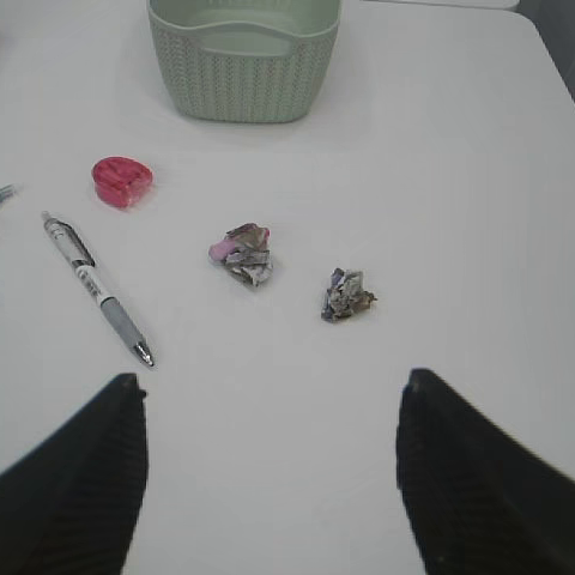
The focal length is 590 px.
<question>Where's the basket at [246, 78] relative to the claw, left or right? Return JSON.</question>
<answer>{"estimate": "left"}</answer>
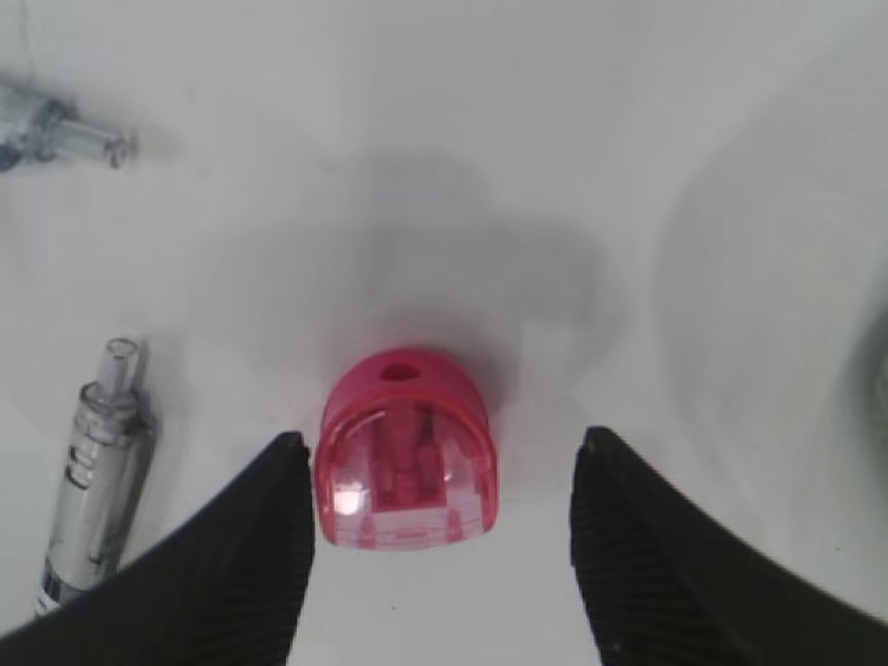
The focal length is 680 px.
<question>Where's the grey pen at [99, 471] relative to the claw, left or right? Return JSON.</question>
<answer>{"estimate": "left"}</answer>
